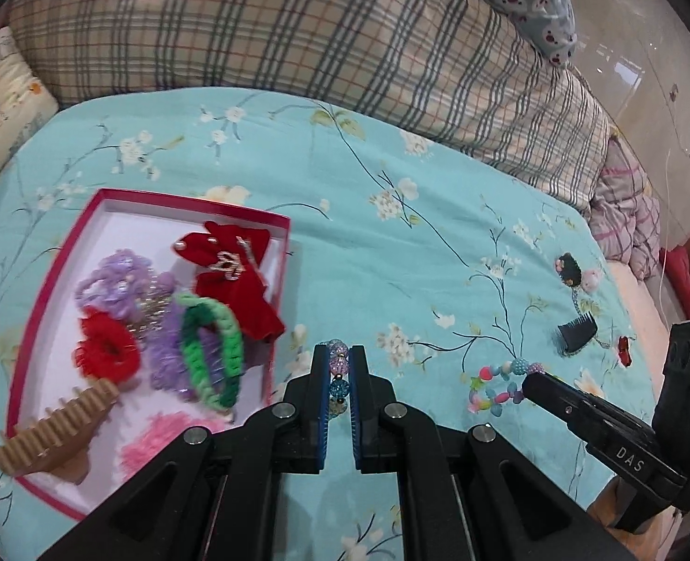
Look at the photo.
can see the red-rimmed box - yes
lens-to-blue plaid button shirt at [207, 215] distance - can't see any blue plaid button shirt
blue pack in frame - no
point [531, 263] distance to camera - 38 centimetres
